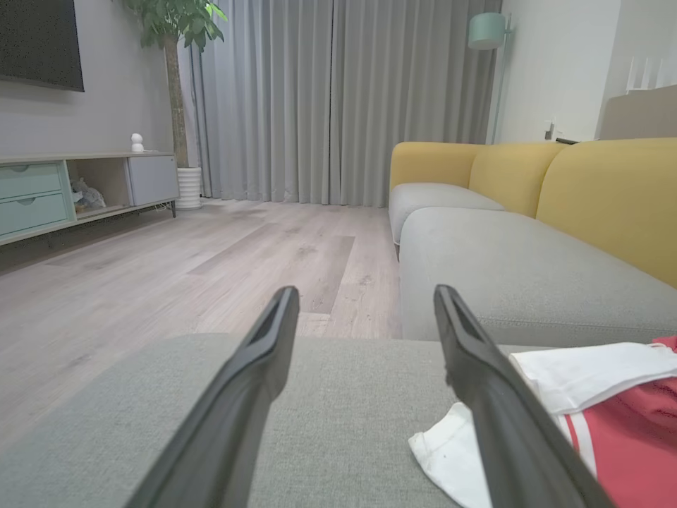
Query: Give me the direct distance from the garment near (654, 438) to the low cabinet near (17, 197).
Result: Around 217.6cm.
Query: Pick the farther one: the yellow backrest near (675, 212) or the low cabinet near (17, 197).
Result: Farther: the low cabinet
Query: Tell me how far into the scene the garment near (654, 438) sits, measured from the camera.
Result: About 20.5cm from the camera.
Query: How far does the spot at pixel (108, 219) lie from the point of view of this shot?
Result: That's 265.6cm.
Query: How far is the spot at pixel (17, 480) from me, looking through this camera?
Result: The spot at pixel (17, 480) sits about 23.8cm away.
